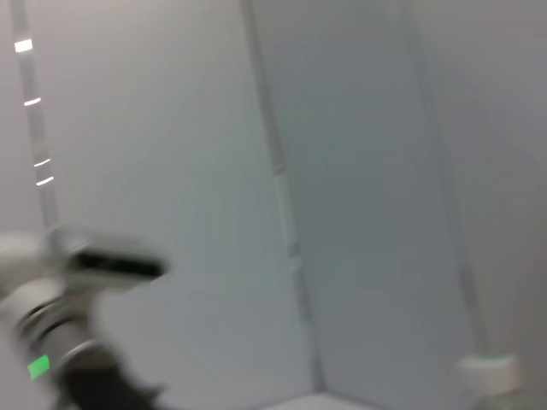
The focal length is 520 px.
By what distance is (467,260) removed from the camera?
62.2 centimetres

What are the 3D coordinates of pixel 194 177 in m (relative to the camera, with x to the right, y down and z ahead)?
(-0.147, -0.051, 0.899)

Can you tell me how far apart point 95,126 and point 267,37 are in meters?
0.364

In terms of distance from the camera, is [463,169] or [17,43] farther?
[17,43]

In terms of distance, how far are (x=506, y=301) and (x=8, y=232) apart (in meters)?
0.677

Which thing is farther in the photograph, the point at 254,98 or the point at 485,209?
the point at 254,98

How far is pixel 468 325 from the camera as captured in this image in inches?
24.93

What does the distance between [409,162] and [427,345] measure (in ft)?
0.812

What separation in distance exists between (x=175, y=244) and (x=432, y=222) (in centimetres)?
42.7

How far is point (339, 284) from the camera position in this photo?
2.859 feet

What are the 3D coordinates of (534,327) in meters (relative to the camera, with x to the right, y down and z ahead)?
(0.270, 0.128, 0.553)

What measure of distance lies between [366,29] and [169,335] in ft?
1.845

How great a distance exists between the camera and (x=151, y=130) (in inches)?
34.63

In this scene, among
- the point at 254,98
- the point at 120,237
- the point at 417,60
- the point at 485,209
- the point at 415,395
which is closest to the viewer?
the point at 485,209

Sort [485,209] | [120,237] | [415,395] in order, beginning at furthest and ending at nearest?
[120,237]
[415,395]
[485,209]

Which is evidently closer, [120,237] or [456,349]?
[456,349]

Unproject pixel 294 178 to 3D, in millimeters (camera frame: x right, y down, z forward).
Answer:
(28, -51, 960)

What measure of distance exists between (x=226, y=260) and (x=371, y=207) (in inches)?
11.05

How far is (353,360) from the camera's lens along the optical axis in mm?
867

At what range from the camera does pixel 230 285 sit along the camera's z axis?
2.957ft

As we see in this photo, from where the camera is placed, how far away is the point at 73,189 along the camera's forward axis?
816 mm

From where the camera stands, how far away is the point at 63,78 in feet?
2.723

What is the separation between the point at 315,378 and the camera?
37.18 inches
